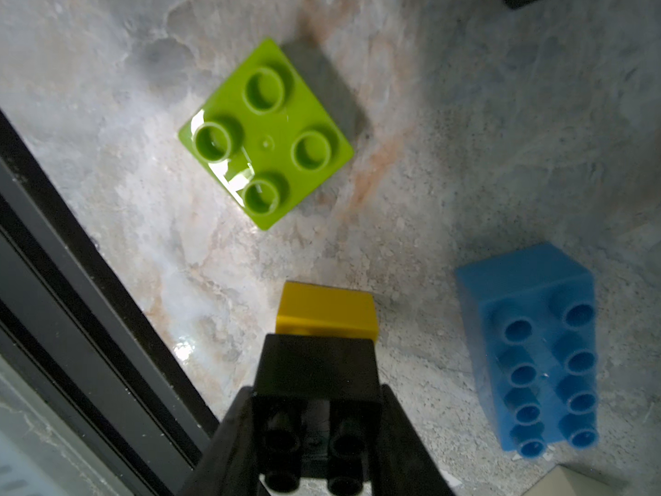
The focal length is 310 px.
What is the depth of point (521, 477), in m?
0.150
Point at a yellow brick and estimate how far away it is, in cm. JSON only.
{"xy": [322, 311], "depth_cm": 9.9}
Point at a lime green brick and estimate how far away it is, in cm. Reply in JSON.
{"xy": [263, 137], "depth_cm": 7.2}
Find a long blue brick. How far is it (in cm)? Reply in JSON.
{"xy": [527, 298], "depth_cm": 8.7}
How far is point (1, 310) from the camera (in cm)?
11.9
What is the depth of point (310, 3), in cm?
7.7
